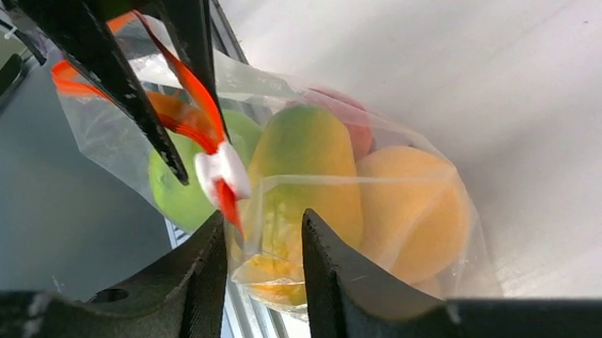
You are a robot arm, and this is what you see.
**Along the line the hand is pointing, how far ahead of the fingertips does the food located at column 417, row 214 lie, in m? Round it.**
I'd say 0.07 metres.

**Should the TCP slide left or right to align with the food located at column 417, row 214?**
Right, that's it.

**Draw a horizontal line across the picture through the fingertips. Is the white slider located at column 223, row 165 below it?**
No.

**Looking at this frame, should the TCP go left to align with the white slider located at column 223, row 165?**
Yes

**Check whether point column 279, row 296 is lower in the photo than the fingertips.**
Yes.

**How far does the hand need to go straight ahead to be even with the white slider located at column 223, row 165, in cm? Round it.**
About 3 centimetres, forward only.

